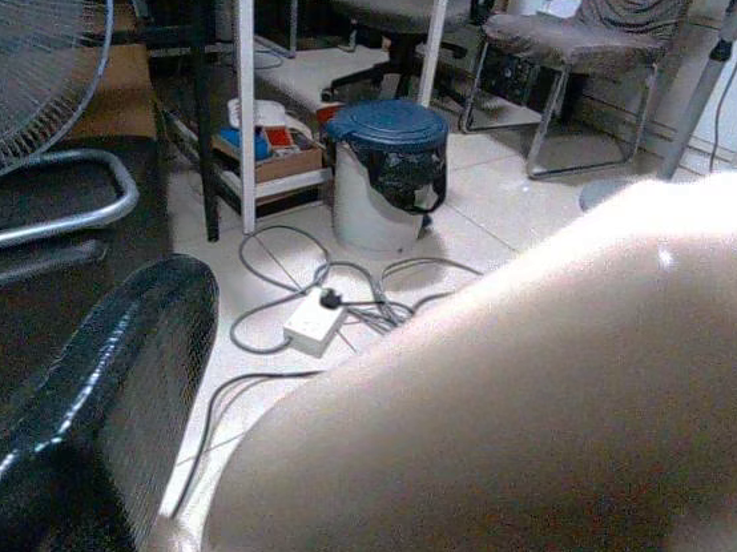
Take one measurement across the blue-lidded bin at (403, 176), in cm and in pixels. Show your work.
Actual span ≈ 23.6 cm
Edge pixels: (336, 180), (444, 174)
Span in the image = √((444 - 336)² + (180 - 174)²) = 108 px
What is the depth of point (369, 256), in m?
1.222
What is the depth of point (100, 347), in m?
0.065
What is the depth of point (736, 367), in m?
0.045
